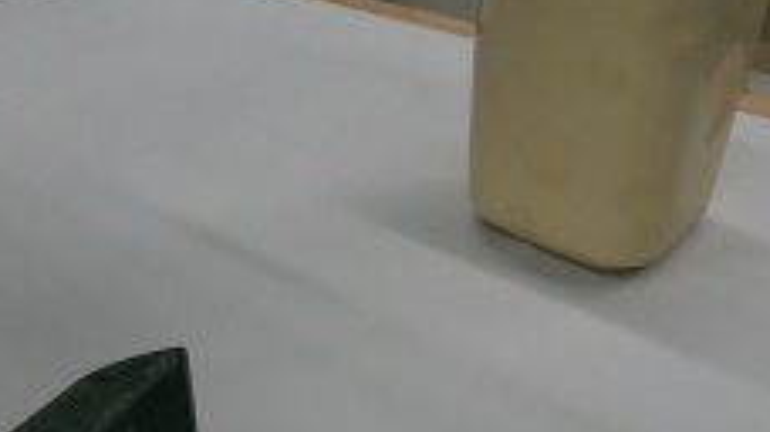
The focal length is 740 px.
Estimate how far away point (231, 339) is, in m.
0.234
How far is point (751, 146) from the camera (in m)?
0.373
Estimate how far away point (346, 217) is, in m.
0.297
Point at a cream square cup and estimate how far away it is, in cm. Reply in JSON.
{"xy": [619, 8], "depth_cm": 21.1}
